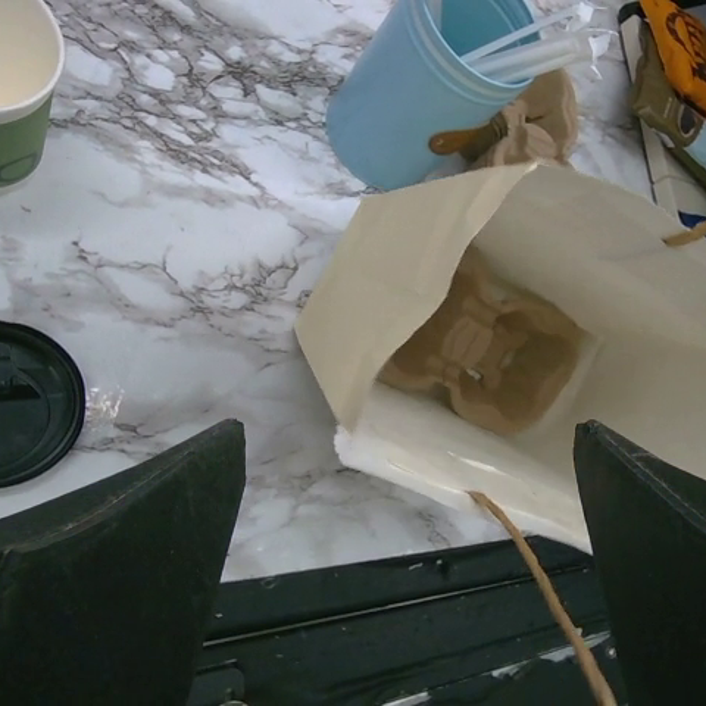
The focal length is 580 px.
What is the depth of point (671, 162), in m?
0.712
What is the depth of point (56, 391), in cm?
33.3
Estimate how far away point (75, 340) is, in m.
0.355
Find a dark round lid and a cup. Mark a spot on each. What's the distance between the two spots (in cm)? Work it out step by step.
Dark round lid: at (21, 383), depth ≈ 32.4 cm
Cup: at (11, 37), depth ≈ 30.4 cm
Offset in the image plane ≈ 18.5 cm
Depth offset = 32.4 - 30.4 = 2.0 cm
Straight-line distance = √(offset in the image plane² + depth offset²) = √(18.5² + 2.0²) = 18.6 cm
